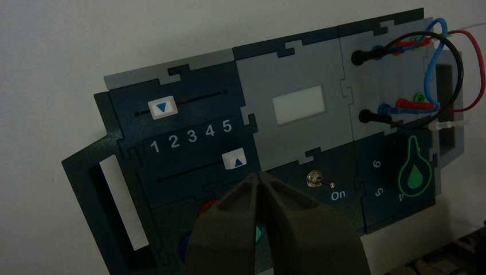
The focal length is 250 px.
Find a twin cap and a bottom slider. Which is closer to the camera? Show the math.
Twin cap: at (161, 107), depth ≈ 17.8 cm
Bottom slider: at (234, 160), depth ≈ 20.0 cm
Comparison: 17.8 < 20.0
Closer: twin cap
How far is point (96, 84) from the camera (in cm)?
25.3
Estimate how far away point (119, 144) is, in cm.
18.8
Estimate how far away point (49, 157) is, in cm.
25.4
